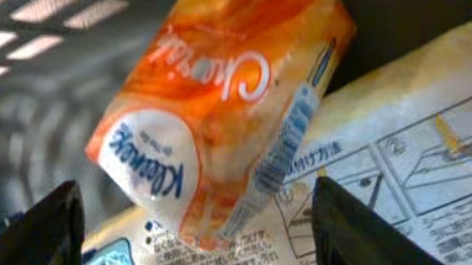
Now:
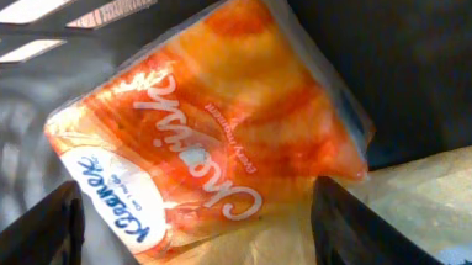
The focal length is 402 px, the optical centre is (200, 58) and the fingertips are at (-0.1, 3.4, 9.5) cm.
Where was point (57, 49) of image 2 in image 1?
[54, 49]
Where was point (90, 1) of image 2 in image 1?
[81, 3]
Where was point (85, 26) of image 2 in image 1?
[76, 27]
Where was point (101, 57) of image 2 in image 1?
[88, 53]
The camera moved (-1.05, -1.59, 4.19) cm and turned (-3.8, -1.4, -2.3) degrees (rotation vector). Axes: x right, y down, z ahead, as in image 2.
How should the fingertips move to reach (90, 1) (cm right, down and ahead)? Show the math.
Match in image 1: (81, 3)
Lens distortion: small
Corrected for the turn = (81, 3) rotated by (3.8, 1.4, 2.3) degrees = (93, -29)
Shift in y = -29 − 1 = -30 px
Pixels from centre = -29 − 58 = -87 px
Depth = (focal length × move down − pixels from centre × move ahead) / shift = (402 × (-1.59) − (-87) × 4.19) / (-30) = (-639.18 − (-364.53)) / (-30) = -274.65 / (-30) = 9.2 cm
Right of the camera = (x − centre x) × depth / focal length = (90 − 200) × 9.2 / 402 = -2.5 cm
Down from the camera = (y − centre y) × depth / focal length = (1 − 58) × 9.2 / 402 = -1.3 cm
Offset = (right, down, depth) − fingertips = (-2.5, -1.3, 9.2) − (-0.1, 3.4, 9.5) = (-2.4, -4.7, -0.3) cm
Would the fingertips close on that exact spot? no
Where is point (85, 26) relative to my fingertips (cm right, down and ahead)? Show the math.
Match in image 1: (76, 27)
Lens distortion: small
Corrected for the turn = (76, 27) rotated by (3.8, 1.4, 2.3) degrees = (88, -4)
Shift in y = -4 − 26 = -30 px
Pixels from centre = -4 − 58 = -62 px
Depth = (focal length × move down − pixels from centre × move ahead) / shift = (402 × (-1.59) − (-62) × 4.19) / (-30) = (-639.18 − (-259.78)) / (-30) = -379.4 / (-30) = 12.6 cm
Right of the camera = (x − centre x) × depth / focal length = (85 − 200) × 12.6 / 402 = -3.6 cm
Down from the camera = (y − centre y) × depth / focal length = (26 − 58) × 12.6 / 402 = -1.0 cm
Offset = (right, down, depth) − fingertips = (-3.6, -1.0, 12.6) − (-0.1, 3.4, 9.5) = (-3.5, -4.4, 3.1) cm
Would the fingertips close on that exact spot? no
